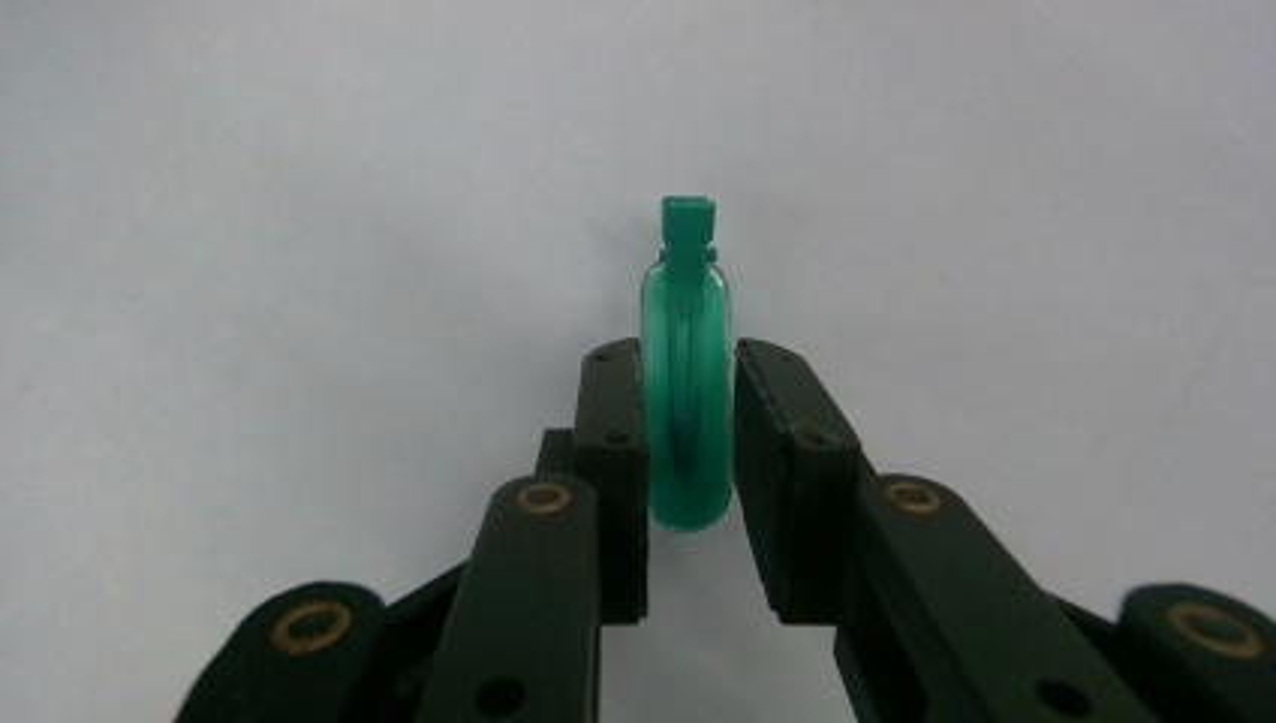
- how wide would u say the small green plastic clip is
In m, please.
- ~0.012 metres
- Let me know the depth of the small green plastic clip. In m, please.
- ~0.095 metres
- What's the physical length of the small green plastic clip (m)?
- ~0.047 metres
